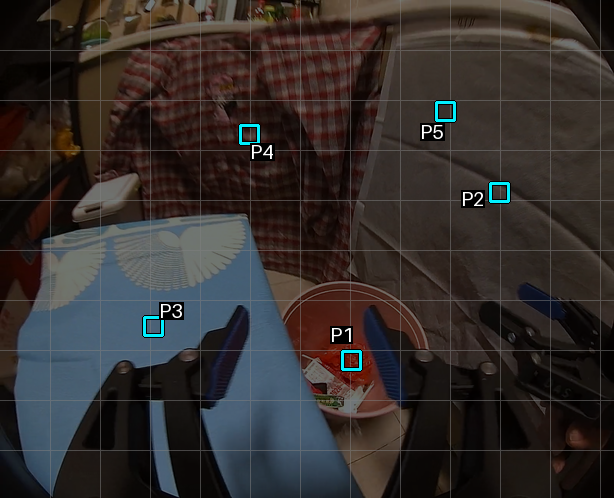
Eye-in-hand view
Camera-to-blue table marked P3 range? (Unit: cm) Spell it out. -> Twenty-six centimetres.
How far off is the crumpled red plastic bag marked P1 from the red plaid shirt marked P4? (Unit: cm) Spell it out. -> Sixty centimetres.
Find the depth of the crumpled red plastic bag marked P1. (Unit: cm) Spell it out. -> Forty-five centimetres.
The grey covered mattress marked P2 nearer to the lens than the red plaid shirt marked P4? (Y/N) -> Y.
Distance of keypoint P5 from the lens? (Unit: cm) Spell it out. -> Twenty-seven centimetres.
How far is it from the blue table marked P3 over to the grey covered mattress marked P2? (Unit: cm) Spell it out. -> Forty-nine centimetres.
